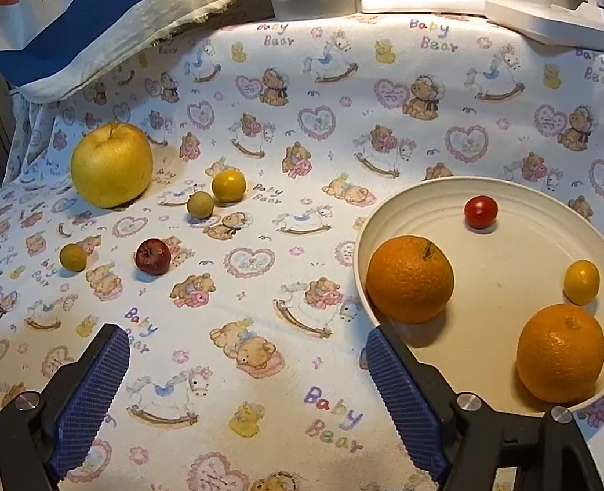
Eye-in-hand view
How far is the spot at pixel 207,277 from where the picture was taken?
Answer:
0.238 metres.
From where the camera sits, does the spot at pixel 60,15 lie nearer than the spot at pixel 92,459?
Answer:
No.
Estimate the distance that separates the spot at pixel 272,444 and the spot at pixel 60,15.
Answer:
0.459 metres.
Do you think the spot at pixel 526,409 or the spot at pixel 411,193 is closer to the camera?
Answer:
The spot at pixel 526,409.
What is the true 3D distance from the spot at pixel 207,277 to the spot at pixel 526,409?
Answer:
0.213 metres.
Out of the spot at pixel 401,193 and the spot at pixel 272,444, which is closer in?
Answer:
The spot at pixel 272,444.
